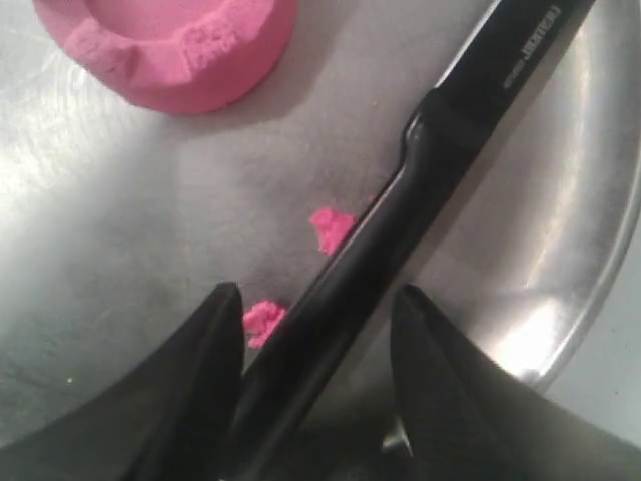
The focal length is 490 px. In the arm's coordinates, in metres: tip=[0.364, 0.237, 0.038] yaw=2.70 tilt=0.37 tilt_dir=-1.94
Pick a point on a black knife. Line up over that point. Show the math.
Black knife: pixel (401, 210)
Where the gripper would land: (325, 353)
Error right in the image ≈ 0.018 m
Error up in the image ≈ 0.035 m
Image right, in the arm's axes = (cos(yaw), sin(yaw)) = (cos(2.70), sin(2.70)) = (-0.904, 0.427)
Image up, in the arm's axes = (-sin(yaw), cos(yaw)) = (-0.427, -0.904)
Move = error right × image right + error up × image up = 0.018 × (-0.904, 0.427) + 0.035 × (-0.427, -0.904) = (-0.031, -0.024) m
Goal = tip + move = (0.364, 0.237) + (-0.031, -0.024) = (0.333, 0.213) m
Length of the move = √((-0.031)² + (-0.024)²) = 0.039 m
Lined up before moving (within 0.02 m)? 0.039 ≥ 0.02, so no
